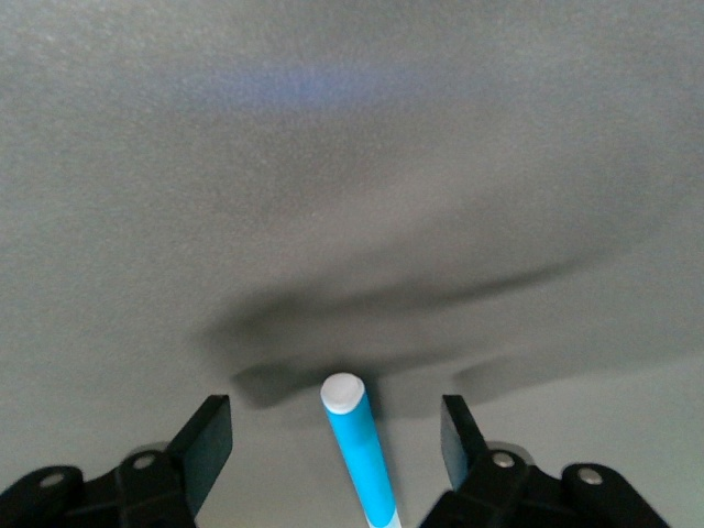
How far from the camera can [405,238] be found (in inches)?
4.62

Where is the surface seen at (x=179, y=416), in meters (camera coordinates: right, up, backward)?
(-0.068, -0.058, -0.164)

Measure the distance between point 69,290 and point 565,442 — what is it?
7.80 inches

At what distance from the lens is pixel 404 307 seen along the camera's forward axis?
133 millimetres

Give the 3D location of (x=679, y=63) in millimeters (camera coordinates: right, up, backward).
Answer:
(70, 44, -92)

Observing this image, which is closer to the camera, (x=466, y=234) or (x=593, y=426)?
(x=466, y=234)

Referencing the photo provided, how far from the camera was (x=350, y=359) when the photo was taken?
5.77 inches

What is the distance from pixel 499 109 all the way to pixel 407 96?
0.022m

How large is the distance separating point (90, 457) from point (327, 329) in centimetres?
12.8

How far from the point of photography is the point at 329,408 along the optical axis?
0.140 m

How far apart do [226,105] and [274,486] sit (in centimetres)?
17.5

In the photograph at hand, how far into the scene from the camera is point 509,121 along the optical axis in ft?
0.323

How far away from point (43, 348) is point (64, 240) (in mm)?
49

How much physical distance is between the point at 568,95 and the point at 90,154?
0.367 feet

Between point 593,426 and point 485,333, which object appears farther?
point 593,426

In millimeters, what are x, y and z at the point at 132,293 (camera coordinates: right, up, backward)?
(-66, -8, -126)

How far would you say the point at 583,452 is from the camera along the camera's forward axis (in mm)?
188

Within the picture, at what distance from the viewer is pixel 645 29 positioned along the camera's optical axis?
0.088 meters

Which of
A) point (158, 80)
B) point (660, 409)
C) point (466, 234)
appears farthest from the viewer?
point (660, 409)

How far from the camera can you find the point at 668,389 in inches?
6.39

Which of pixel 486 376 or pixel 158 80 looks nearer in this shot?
pixel 158 80

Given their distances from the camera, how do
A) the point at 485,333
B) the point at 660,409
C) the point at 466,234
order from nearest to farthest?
the point at 466,234 < the point at 485,333 < the point at 660,409

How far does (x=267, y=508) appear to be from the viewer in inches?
8.35
